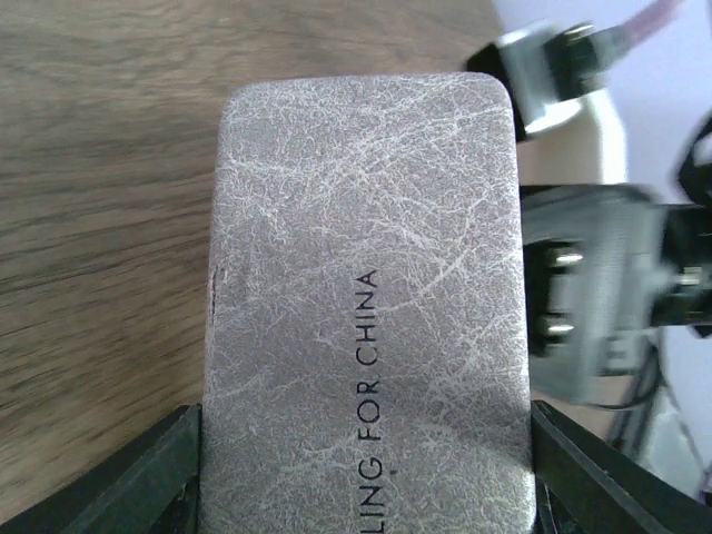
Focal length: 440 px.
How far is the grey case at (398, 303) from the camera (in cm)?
8.7
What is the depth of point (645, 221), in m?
0.132
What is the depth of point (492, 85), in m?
0.093
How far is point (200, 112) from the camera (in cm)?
21.8
